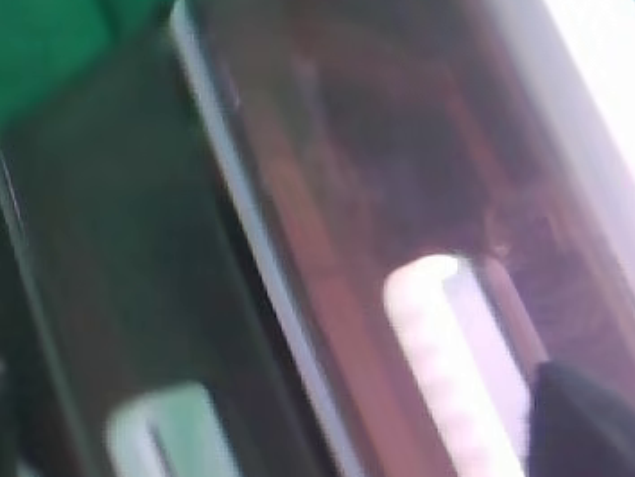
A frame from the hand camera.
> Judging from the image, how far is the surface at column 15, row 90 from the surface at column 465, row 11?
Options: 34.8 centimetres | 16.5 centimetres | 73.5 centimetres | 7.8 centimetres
34.8 centimetres
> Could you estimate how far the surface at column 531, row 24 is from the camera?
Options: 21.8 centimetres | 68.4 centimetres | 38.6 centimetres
21.8 centimetres
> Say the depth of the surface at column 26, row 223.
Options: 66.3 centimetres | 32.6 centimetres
32.6 centimetres
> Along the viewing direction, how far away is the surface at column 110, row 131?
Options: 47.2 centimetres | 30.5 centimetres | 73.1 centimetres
30.5 centimetres
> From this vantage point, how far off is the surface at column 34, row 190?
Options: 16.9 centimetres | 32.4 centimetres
32.4 centimetres
